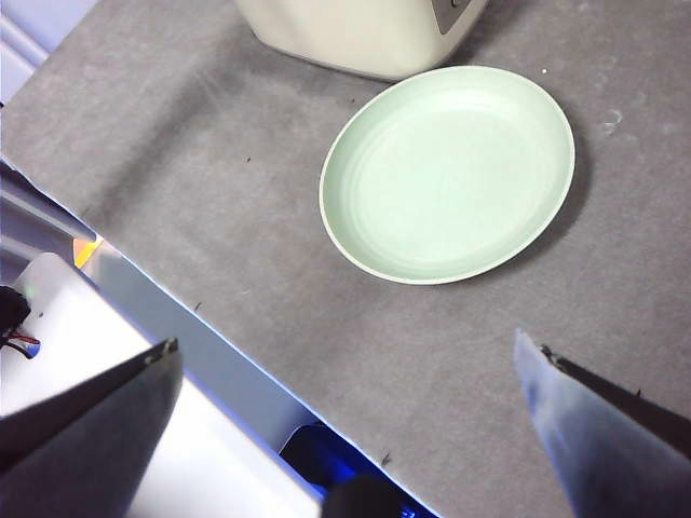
Q: Is the camera closer to the surface at (301, 389) than to the surface at (9, 403)?
A: yes
Q: Which is farther away in this picture, the surface at (123, 366) or the surface at (403, 381)?
A: the surface at (403, 381)
Q: Estimate the camera's range to the surface at (621, 371). Answer in meters.
A: 0.298 meters
